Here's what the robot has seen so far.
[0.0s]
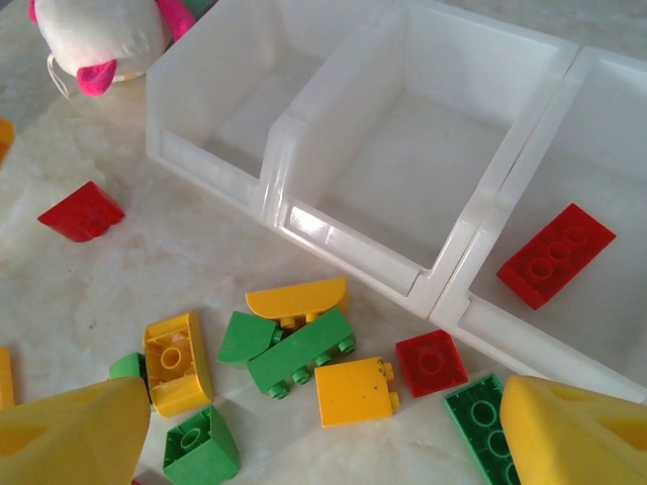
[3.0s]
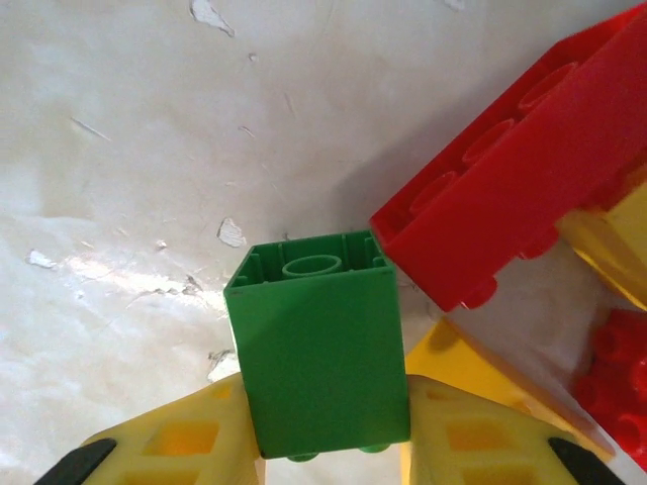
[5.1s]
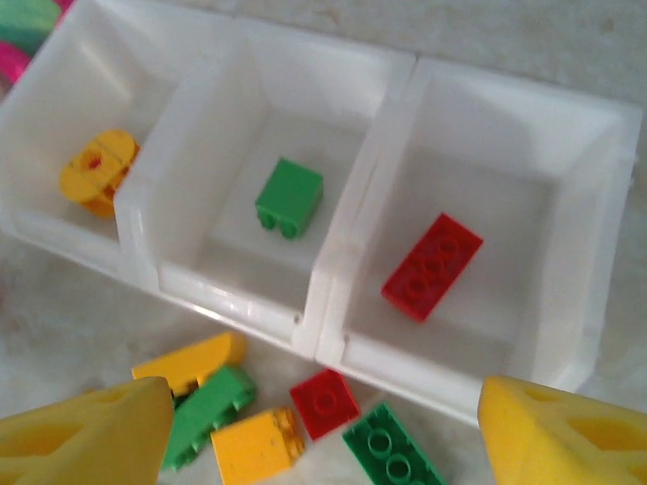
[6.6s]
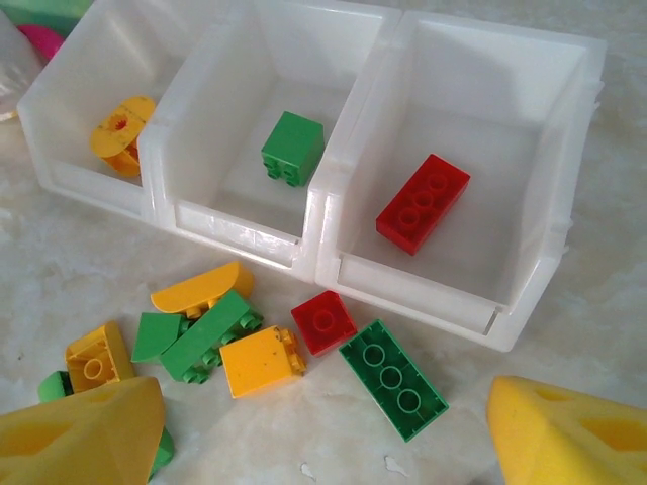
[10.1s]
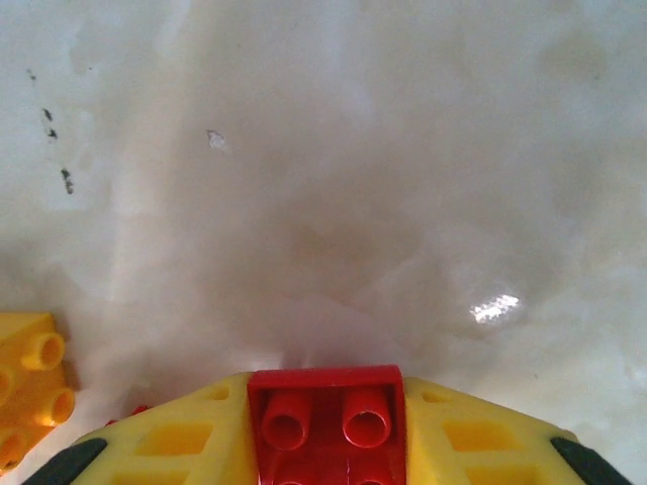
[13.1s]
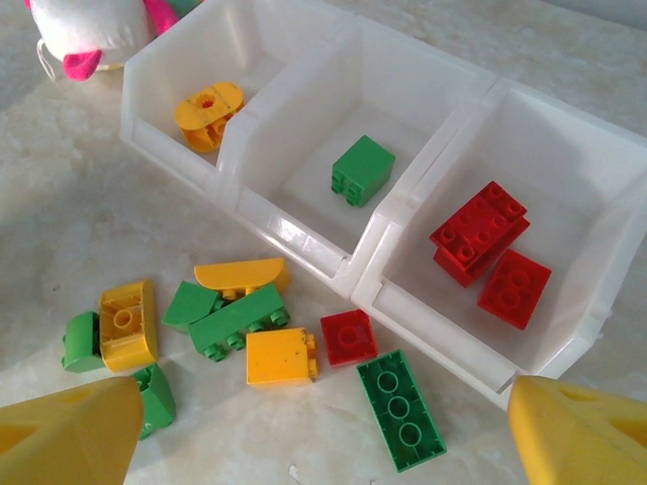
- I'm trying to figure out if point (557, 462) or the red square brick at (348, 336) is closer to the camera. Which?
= point (557, 462)
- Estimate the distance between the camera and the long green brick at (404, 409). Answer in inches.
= 9.6
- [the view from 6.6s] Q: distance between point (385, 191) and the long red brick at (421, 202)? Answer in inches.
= 1.4
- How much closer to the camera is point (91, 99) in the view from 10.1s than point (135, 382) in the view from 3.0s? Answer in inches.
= 1.0
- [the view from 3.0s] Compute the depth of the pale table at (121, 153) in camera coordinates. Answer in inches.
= 4.1
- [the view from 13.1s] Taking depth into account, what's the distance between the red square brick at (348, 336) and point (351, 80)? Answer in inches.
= 8.3
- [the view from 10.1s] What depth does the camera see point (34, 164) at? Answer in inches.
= 3.9
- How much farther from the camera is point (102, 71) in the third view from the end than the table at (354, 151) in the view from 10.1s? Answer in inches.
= 9.1
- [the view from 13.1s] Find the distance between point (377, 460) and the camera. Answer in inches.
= 9.8
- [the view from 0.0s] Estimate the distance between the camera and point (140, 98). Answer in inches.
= 14.9
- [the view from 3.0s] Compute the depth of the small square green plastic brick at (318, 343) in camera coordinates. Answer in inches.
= 3.0
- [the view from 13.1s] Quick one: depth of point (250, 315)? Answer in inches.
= 10.3
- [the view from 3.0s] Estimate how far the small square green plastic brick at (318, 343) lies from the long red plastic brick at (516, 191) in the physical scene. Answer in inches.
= 1.8
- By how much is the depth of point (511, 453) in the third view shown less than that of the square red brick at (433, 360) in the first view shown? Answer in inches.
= 5.8
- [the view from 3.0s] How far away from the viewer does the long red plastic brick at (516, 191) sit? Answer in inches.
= 2.9
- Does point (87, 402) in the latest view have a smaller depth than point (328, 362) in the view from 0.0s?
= yes
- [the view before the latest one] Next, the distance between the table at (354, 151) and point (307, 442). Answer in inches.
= 2.6
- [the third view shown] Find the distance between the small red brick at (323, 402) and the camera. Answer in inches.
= 9.0
